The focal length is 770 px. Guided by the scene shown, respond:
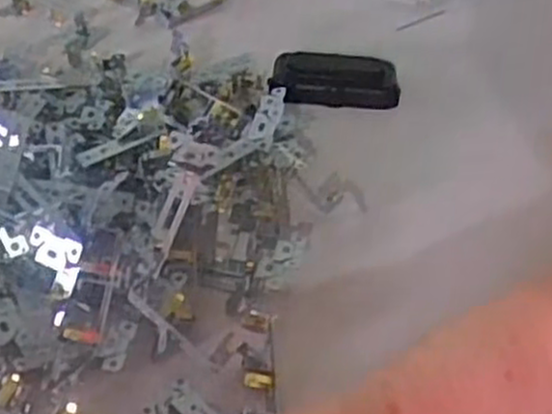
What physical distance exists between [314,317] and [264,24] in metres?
0.35

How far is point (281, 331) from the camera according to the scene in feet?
1.58

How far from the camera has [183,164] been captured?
1.601ft

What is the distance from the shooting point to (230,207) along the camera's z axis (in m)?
0.54

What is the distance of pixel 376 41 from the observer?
75.2 centimetres

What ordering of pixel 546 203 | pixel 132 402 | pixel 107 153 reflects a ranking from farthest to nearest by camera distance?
1. pixel 546 203
2. pixel 107 153
3. pixel 132 402

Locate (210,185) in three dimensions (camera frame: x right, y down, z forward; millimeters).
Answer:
(-44, -14, 521)

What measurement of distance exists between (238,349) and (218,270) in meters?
0.08

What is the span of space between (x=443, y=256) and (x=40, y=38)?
1.359 ft

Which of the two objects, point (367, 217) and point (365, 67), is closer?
point (367, 217)

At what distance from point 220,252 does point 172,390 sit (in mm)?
109

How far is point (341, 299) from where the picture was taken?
1.671 ft

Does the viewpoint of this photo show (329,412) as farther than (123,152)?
No

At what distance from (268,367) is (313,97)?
0.885 ft

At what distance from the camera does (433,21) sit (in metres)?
0.75

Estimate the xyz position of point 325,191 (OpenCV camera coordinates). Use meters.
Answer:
(0.038, -0.012, 0.577)

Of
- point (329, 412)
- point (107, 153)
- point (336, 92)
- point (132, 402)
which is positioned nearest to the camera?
point (329, 412)

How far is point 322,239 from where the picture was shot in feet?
1.79

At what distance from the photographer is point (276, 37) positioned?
0.73m

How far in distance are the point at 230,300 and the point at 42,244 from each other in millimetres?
127

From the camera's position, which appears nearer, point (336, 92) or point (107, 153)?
point (107, 153)

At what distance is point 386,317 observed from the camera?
499 mm

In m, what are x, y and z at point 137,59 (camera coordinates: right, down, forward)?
(-0.124, -0.132, 0.689)
